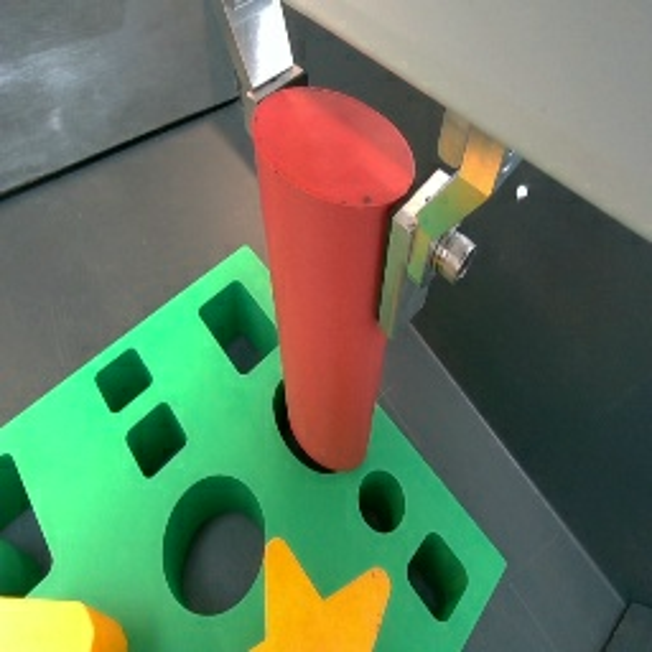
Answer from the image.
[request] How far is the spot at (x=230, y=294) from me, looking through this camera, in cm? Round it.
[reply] 29
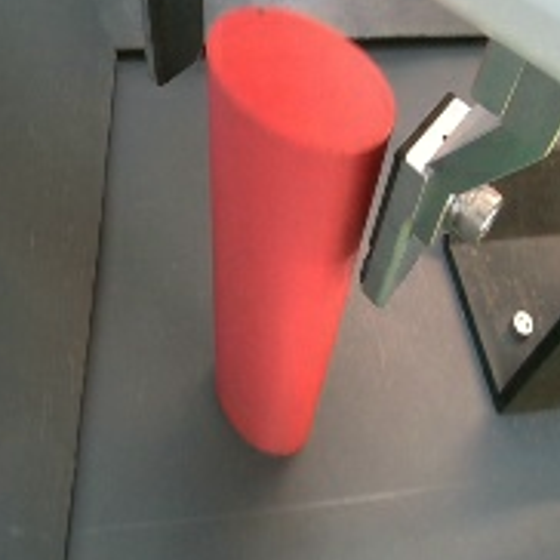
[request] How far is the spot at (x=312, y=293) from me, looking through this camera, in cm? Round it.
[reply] 15
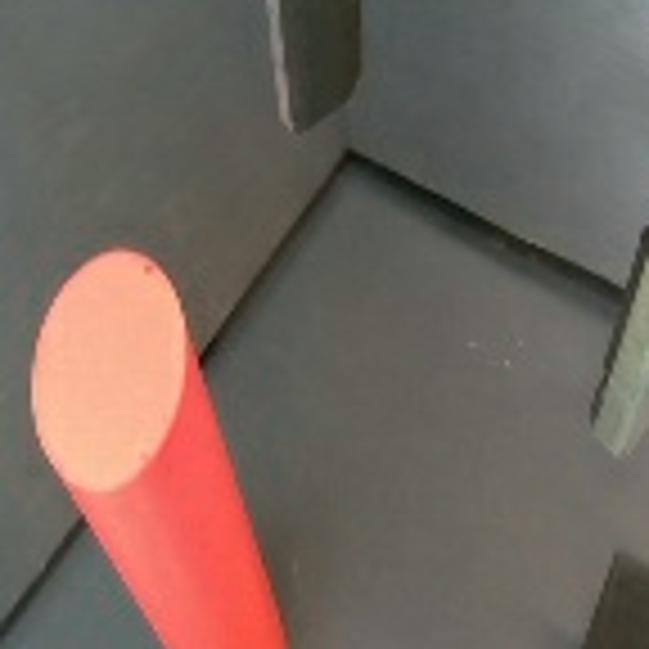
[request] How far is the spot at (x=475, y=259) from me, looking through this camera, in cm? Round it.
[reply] 38
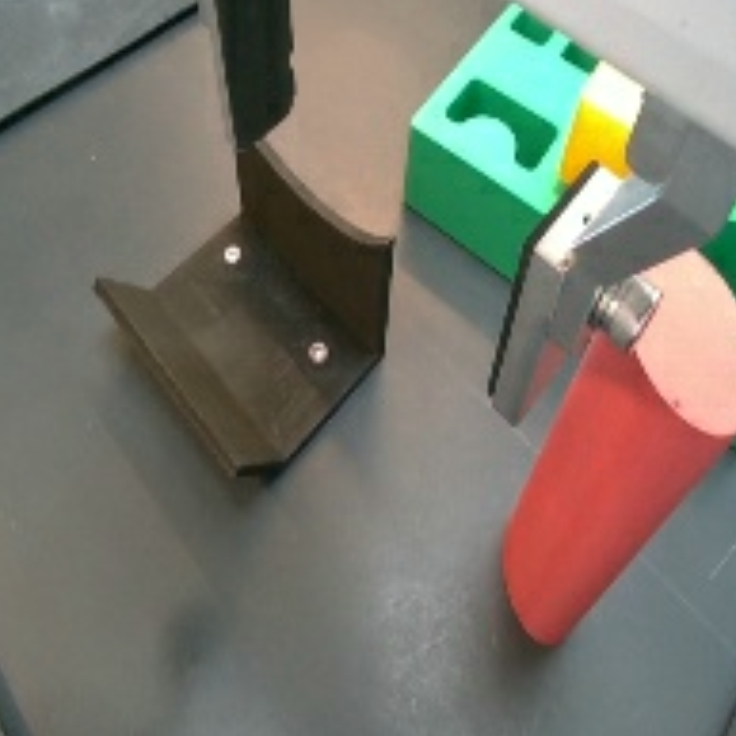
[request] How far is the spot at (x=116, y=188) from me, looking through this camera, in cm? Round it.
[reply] 39
